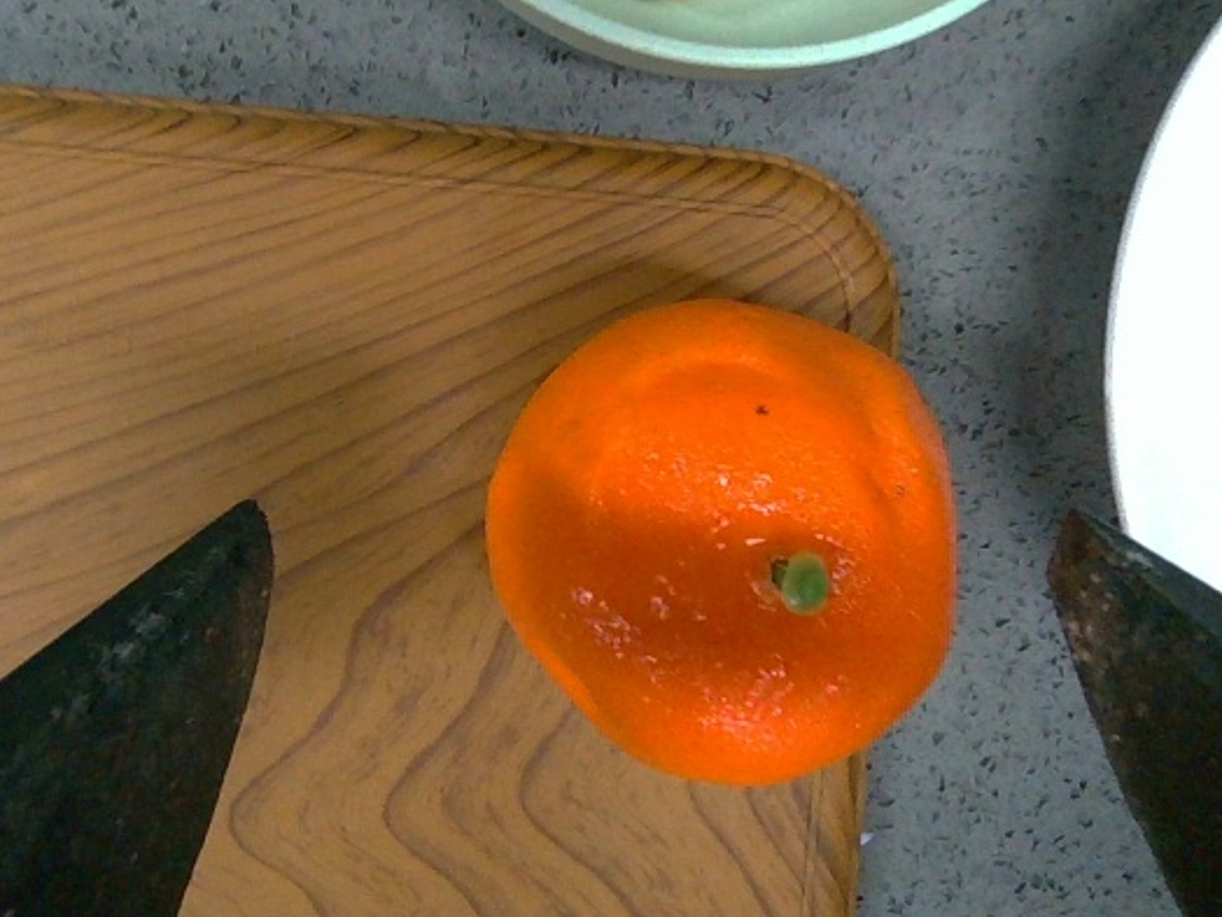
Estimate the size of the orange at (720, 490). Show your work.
Physical size: about 6.8 cm
Opposite edges: (720, 302), (720, 780)
Size in the image = 780 - 302 = 478 px
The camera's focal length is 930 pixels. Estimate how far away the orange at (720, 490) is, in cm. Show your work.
Depth = focal length * physical size / size in the image = 930 * 6.8 / 478 = 13.2 cm
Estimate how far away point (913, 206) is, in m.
0.20
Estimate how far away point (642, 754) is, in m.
0.13
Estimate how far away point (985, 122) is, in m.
0.20
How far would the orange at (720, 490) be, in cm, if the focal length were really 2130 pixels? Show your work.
Depth = focal length * physical size / size in the image = 2130 * 6.8 / 478 = 30.3 cm
